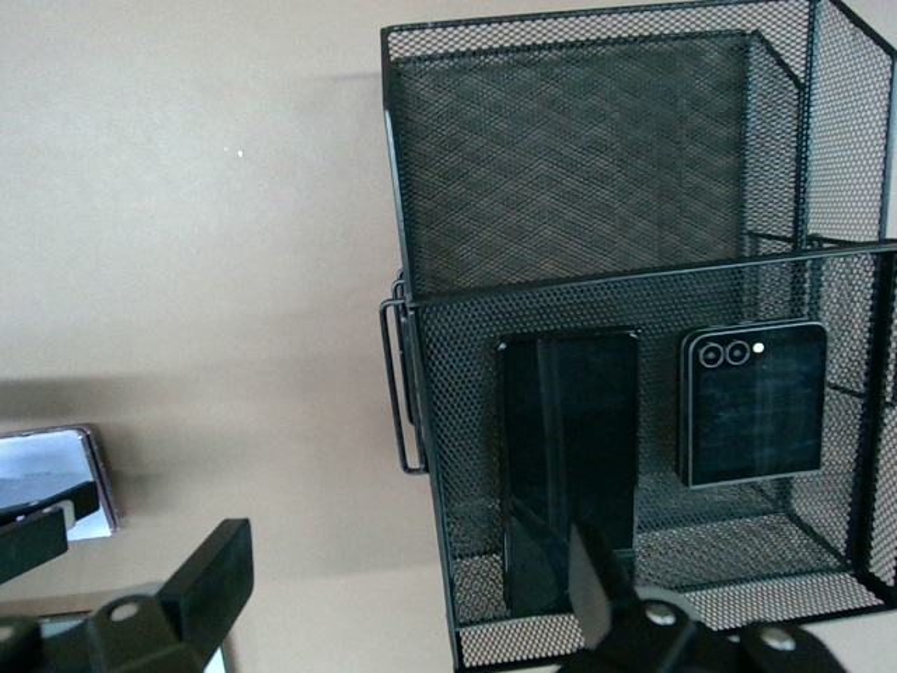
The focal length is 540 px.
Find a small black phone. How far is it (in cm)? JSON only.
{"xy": [751, 379], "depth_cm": 26.6}
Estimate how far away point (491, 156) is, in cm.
37.0
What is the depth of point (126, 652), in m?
0.095
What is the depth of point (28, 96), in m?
0.342
